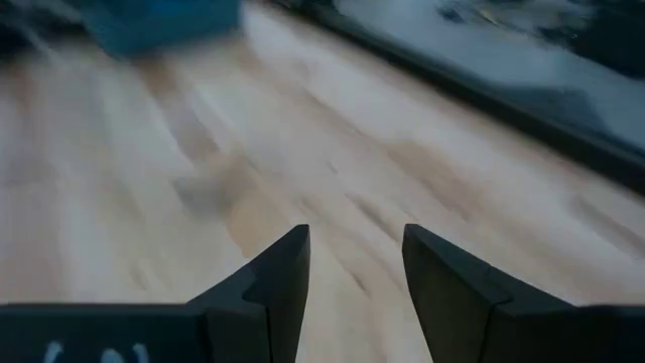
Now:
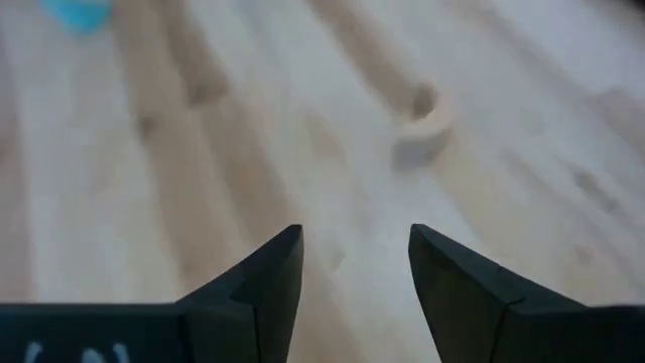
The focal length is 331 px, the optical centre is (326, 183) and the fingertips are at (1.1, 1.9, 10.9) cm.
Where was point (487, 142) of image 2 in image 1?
[277, 183]
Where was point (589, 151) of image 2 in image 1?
[372, 185]
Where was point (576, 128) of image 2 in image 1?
[364, 168]
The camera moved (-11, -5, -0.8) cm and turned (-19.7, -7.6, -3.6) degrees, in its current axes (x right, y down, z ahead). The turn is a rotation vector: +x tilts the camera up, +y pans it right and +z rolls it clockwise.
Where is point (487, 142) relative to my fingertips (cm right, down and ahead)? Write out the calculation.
In image 1: (277, 183)
Lens distortion: small
Corrected for the turn = (277, 183) rotated by (19.7, 7.6, 3.6) degrees = (324, 63)
Parallax in x = 324 - 487 = -163 px
Pixels from centre = 324 - 326 = -2 px
Depth = (focal length * move right - pixels from centre * move ahead) / parallax = (331 * (-11) - (-2) * (-0.8)) / (-163) = (-3641 - 1.6) / (-163) = -3642.6 / (-163) = 22.3 cm
Right of the camera = (x - centre x) * depth / focal length = (487 - 326) * 22.3 / 331 = 10.8 cm
Down from the camera = (y - centre y) * depth / focal length = (142 - 183) * 22.3 / 331 = -2.8 cm
Offset = (right, down, depth) - fingertips = (10.8, -2.8, 22.3) - (1.1, 1.9, 10.9) = (9.7, -4.7, 11.4) cm
Would the fingertips close on that exact spot? no
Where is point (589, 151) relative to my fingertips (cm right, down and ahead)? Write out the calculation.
In image 1: (372, 185)
Lens distortion: small
Corrected for the turn = (372, 185) rotated by (19.7, 7.6, 3.6) degrees = (426, 70)
Parallax in x = 426 - 589 = -163 px
Pixels from centre = 426 - 326 = 100 px
Depth = (focal length * move right - pixels from centre * move ahead) / parallax = (331 * (-11) - 100 * (-0.8)) / (-163) = (-3641 - (-80)) / (-163) = -3561 / (-163) = 21.8 cm
Right of the camera ≈ 17.5 cm
Down from the camera ≈ -2.1 cm
Offset = (right, down, depth) - fingertips = (17.5, -2.1, 21.8) - (1.1, 1.9, 10.9) = (16.4, -4.0, 10.9) cm
Would the fingertips close on that exact spot? no
